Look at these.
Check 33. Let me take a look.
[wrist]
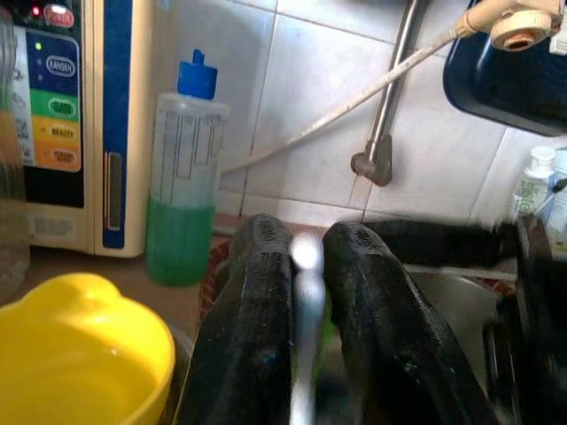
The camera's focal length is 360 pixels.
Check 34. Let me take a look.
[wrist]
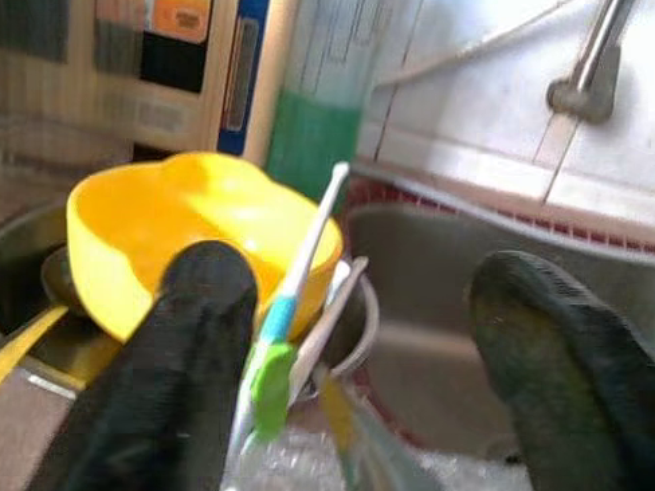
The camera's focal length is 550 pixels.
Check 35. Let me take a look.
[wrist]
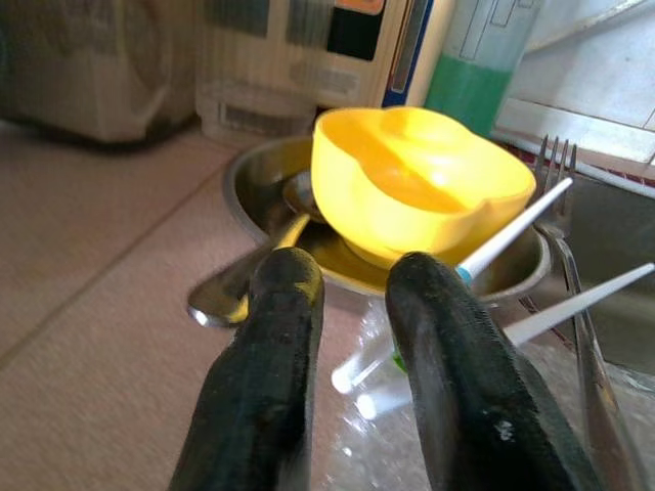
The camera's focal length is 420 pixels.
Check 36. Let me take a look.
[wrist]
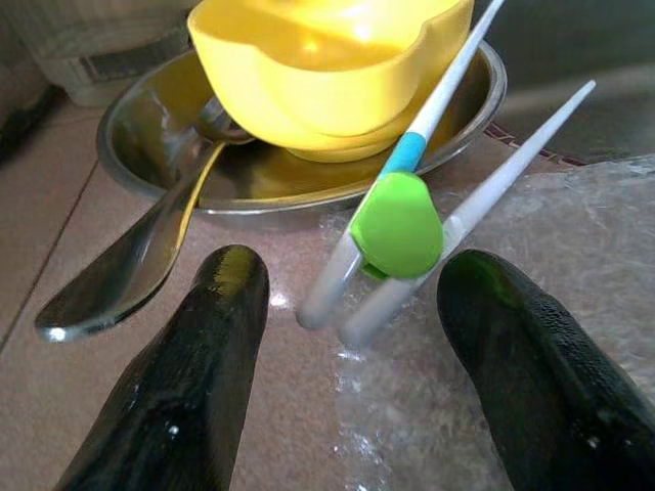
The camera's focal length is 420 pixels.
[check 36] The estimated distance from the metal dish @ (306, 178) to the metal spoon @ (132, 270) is 0.088 m.
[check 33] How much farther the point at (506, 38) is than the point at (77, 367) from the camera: 0.095 m.
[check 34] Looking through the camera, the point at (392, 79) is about 0.511 m away.
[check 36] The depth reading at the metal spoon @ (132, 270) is 0.093 m.
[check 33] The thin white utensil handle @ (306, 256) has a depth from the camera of 0.082 m.
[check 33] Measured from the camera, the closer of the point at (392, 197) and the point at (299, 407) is the point at (299, 407).
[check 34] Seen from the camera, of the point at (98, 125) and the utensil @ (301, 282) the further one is the point at (98, 125).
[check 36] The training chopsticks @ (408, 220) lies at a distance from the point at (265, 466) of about 0.070 m.
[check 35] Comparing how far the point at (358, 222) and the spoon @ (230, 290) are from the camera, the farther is the point at (358, 222).
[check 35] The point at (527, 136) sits 0.485 m from the camera.
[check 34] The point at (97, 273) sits 0.180 m from the camera.
